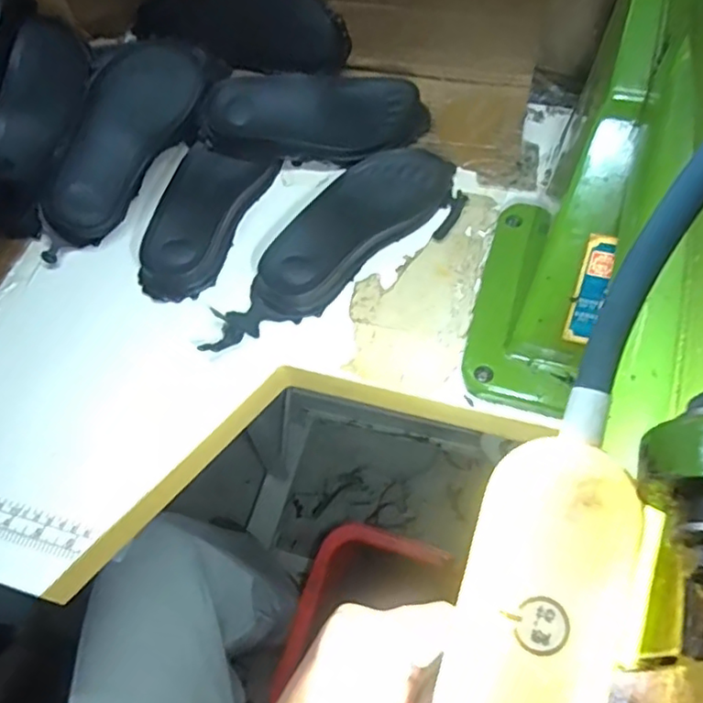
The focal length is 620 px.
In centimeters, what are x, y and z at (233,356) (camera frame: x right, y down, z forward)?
(-9.3, 0.3, 48.7)

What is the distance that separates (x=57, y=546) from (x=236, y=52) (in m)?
0.488

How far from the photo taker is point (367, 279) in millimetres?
522

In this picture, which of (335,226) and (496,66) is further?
(496,66)

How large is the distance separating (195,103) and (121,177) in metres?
0.105

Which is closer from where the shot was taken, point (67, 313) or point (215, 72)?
point (67, 313)

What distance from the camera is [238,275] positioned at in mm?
539

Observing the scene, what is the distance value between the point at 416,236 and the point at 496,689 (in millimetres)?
444

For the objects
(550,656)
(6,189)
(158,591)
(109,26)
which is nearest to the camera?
(550,656)

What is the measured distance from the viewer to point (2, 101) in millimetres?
568

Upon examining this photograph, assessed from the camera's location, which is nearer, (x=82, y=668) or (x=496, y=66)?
(x=82, y=668)

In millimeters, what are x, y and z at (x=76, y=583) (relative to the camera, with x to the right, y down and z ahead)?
(-192, 161, 433)

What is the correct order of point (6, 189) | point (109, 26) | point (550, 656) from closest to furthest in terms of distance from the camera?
point (550, 656) < point (6, 189) < point (109, 26)

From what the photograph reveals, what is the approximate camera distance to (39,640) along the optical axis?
3.347 feet

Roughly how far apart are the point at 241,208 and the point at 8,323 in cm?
22.3

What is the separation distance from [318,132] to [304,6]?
128 mm

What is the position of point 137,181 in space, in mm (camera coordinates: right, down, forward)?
(-198, -157, 570)

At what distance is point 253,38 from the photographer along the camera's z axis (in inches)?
24.41

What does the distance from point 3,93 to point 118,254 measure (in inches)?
7.42

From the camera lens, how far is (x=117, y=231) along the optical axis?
1.859 feet

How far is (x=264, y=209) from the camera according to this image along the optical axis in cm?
57.0

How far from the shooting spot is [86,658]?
0.556 metres

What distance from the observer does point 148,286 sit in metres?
0.530
